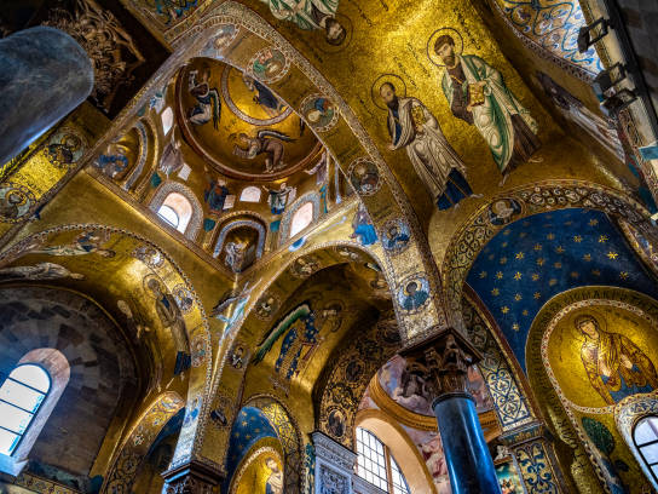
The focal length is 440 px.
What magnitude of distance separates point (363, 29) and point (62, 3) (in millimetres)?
4089

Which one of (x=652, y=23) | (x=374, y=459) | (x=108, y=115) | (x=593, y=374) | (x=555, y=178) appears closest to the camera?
(x=652, y=23)

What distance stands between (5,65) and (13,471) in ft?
27.7

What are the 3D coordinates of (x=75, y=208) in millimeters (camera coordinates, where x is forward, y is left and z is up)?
(7765, 4525, 680)

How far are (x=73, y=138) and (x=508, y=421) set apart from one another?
7.67 metres

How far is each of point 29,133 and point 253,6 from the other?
4727 mm

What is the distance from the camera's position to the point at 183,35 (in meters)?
5.14

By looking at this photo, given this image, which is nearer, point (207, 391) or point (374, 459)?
point (207, 391)

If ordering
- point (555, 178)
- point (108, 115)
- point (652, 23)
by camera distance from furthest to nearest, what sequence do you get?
point (555, 178), point (108, 115), point (652, 23)

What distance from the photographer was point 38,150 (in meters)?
5.09

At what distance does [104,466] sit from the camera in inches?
361

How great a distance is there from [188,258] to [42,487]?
4975 millimetres

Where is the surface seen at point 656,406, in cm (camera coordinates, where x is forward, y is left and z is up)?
(729, -536, -261)

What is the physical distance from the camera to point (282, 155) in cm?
1154

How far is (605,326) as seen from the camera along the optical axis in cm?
783

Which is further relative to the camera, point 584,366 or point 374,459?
point 374,459

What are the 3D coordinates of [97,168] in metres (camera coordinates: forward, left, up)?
(8.35, 4.44, 1.50)

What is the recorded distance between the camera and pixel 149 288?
9.56 meters

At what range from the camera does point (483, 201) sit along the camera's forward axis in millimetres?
7011

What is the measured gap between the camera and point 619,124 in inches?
154

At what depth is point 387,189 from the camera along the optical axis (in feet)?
24.0

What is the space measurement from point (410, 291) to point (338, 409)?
189 inches
